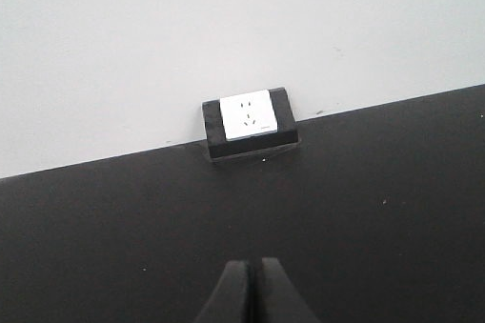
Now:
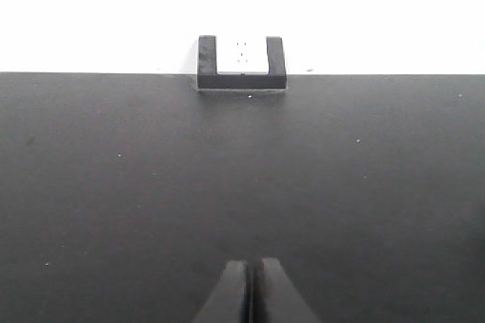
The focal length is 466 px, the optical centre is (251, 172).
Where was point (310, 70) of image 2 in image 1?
[320, 113]
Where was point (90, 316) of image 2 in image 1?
out of view
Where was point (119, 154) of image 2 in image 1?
[144, 266]
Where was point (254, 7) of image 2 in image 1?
[252, 63]
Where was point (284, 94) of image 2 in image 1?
[298, 149]
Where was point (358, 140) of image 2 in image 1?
[384, 200]
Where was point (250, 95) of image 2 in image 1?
[264, 158]
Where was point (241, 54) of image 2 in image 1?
[247, 116]
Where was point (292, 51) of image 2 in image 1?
[297, 97]
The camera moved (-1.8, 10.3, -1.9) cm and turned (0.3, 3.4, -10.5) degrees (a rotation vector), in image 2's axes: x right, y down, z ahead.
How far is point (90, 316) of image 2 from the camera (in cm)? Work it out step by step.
In image 1: out of view, so can't triangulate
Estimated depth: about 31.8 cm
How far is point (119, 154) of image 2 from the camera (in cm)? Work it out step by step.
In image 1: (144, 266)
Lens distortion: small
Corrected for the turn = (144, 266) rotated by (-0.3, -3.4, 10.5) degrees = (99, 246)
Parallax in y = 246 - 154 = 92 px
Pixels from centre = 246 - 172 = 74 px
Depth = (focal length * move down - pixels from centre * move ahead) / parallax = (466 * 10.3 - 74 * (-1.9)) / 92 = (4799.8 - (-140.6)) / 92 = 4940.4 / 92 = 53.7 cm
